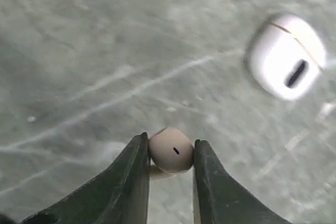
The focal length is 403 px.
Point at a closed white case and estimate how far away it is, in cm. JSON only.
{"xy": [286, 57], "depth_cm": 22.6}
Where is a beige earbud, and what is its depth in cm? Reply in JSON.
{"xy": [172, 153], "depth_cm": 12.5}
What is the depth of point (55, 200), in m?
0.203
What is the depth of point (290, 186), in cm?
33.9
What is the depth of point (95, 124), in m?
0.197
